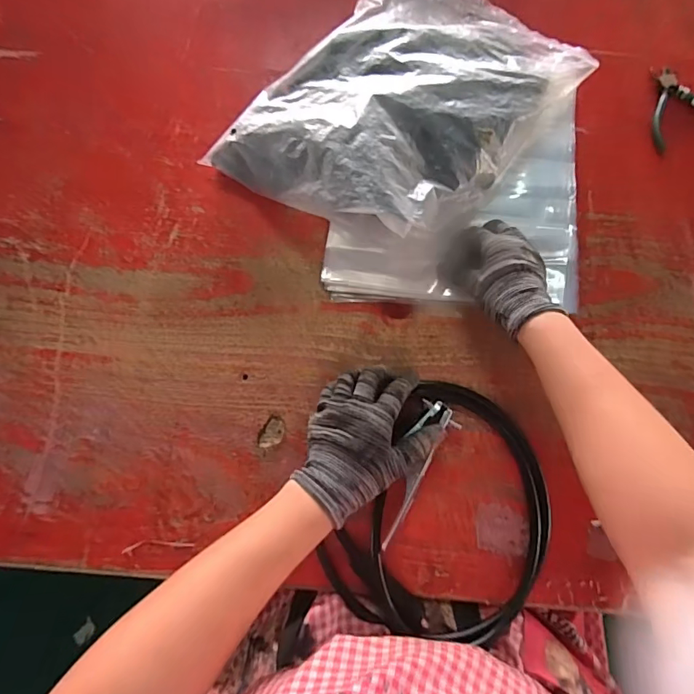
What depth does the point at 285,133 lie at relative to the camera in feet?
1.505

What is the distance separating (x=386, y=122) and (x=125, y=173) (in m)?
0.298

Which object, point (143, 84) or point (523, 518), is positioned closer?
point (523, 518)

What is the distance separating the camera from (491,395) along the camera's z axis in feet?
1.560

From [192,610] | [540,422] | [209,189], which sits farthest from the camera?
[209,189]

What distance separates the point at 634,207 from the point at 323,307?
0.364 metres

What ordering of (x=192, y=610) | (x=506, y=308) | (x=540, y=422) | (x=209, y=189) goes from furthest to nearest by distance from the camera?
(x=209, y=189) > (x=540, y=422) > (x=506, y=308) > (x=192, y=610)

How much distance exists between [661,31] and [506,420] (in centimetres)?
52.0

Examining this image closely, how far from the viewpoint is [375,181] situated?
424mm

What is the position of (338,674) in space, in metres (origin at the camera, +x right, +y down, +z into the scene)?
(-0.004, 0.214, 0.347)

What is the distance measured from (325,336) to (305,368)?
38 millimetres

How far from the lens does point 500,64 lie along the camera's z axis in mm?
474

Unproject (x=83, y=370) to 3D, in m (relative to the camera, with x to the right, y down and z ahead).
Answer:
(-0.262, 0.018, 0.489)

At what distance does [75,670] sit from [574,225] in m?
0.558

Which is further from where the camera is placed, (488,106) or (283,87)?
(283,87)

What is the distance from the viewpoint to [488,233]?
445mm

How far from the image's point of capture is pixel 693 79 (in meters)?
0.505

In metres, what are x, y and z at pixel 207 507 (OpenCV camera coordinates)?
(-0.128, 0.143, 0.468)

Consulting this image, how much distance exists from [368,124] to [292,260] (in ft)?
0.533

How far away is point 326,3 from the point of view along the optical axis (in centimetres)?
54.2

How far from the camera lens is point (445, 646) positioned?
14.22 inches

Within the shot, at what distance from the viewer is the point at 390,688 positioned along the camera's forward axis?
31.5 centimetres

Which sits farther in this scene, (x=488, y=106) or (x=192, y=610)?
(x=488, y=106)
